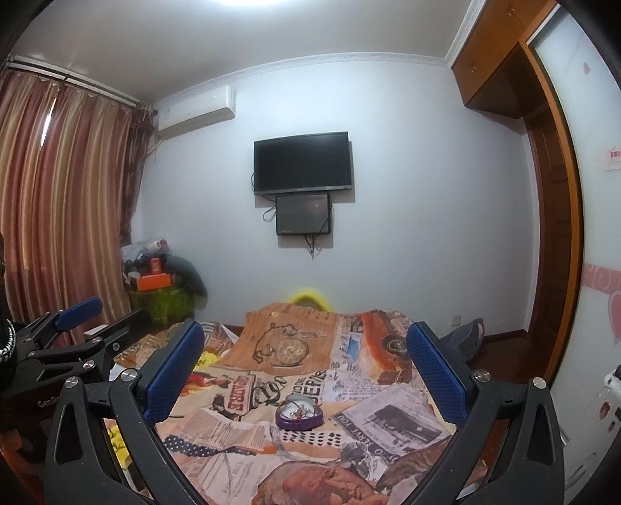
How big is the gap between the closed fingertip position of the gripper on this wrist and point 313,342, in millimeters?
827

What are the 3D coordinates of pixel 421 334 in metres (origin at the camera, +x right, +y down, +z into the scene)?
(0.060, 0.039, 0.106)

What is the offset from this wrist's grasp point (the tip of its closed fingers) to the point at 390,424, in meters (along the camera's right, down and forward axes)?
(0.184, 0.317, 0.261)

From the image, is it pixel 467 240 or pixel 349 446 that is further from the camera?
pixel 467 240

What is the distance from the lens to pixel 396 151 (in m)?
1.57

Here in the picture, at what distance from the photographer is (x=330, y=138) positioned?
1.59m

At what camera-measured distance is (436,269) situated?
1.60 m

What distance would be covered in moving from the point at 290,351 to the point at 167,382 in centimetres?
85.1

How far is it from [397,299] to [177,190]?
2.12 metres

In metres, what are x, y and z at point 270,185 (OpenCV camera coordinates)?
(-0.241, -0.525, 1.707)

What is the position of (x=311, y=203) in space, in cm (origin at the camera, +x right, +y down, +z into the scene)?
(6.0, -37.5, 166.0)

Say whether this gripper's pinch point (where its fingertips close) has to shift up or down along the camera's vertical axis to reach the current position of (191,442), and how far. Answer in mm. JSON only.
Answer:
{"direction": "down", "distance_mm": 338}

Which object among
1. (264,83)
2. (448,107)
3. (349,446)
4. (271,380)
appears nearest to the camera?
(349,446)

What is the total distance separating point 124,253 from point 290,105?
6.218ft

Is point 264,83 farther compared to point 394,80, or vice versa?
point 264,83

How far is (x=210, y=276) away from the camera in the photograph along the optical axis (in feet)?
6.43

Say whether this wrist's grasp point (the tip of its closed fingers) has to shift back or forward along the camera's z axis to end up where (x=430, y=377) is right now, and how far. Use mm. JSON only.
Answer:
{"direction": "back", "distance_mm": 37}

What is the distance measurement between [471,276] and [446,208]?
57.5cm

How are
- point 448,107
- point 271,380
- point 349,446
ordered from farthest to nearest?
1. point 448,107
2. point 271,380
3. point 349,446

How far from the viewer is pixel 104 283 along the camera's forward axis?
4.840 feet

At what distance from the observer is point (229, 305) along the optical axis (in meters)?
1.96

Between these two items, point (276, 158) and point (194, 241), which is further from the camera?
point (194, 241)

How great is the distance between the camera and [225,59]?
1.49 m

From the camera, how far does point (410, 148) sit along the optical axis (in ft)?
5.06

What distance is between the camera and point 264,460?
0.996 ft

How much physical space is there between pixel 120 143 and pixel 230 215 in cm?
144.8

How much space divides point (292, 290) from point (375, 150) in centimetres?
124.0
